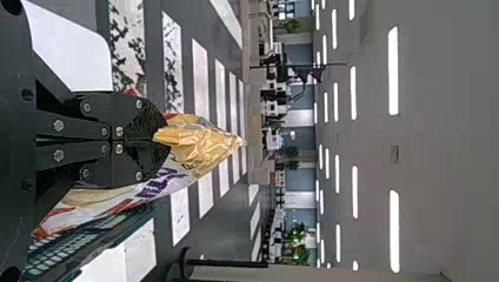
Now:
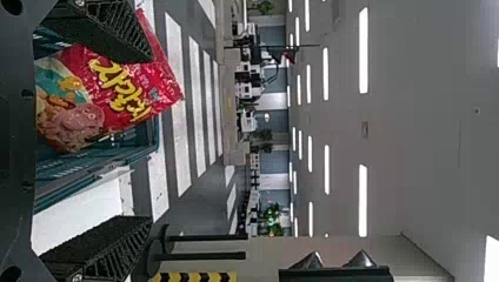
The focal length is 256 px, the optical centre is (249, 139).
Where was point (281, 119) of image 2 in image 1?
[308, 136]
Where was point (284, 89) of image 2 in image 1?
[310, 106]
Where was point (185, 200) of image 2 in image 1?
[206, 220]
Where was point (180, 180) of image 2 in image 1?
[202, 201]
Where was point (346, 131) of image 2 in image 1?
[375, 153]
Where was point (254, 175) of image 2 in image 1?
[280, 193]
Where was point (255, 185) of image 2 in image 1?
[281, 203]
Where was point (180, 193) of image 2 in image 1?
[202, 214]
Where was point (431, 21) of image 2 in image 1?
[468, 43]
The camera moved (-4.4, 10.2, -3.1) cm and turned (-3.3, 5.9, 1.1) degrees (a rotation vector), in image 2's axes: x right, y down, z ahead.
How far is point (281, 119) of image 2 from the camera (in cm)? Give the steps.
In image 1: (308, 136)
Lens distortion: small
Corrected for the turn = (308, 136) rotated by (3.3, -5.9, -1.1) degrees = (281, 121)
Shift in y = 121 - 119 = 2 px, too small to triangulate
Estimated depth ≈ 1405.5 cm
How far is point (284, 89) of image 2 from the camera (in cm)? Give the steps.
In image 1: (310, 106)
Lens distortion: small
Corrected for the turn = (310, 106) rotated by (3.3, -5.9, -1.1) degrees = (282, 91)
Shift in x = 282 - 284 = -2 px, too small to triangulate
Estimated depth ≈ 1394.0 cm
